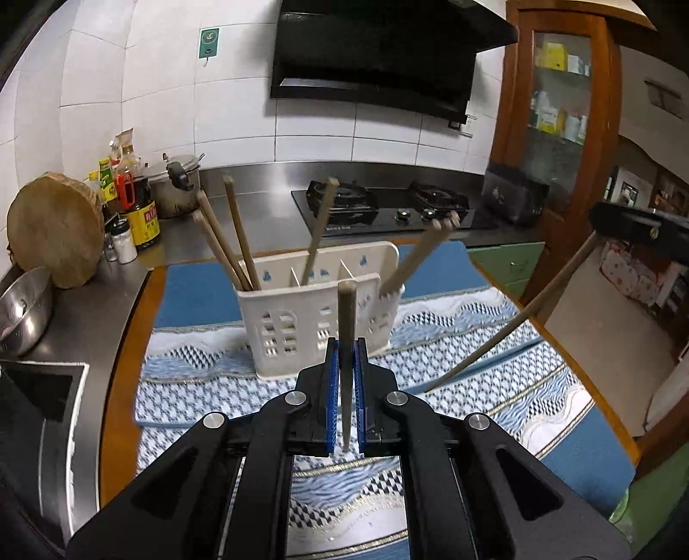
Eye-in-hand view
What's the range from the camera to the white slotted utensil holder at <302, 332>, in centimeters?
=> 28.4
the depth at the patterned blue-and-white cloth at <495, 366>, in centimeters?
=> 35.5
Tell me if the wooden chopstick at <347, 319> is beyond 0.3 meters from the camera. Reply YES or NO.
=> NO
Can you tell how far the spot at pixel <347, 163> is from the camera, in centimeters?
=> 105.2
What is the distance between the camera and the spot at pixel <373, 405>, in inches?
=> 3.0
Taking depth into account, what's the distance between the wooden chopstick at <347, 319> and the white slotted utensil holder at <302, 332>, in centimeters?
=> 19.2
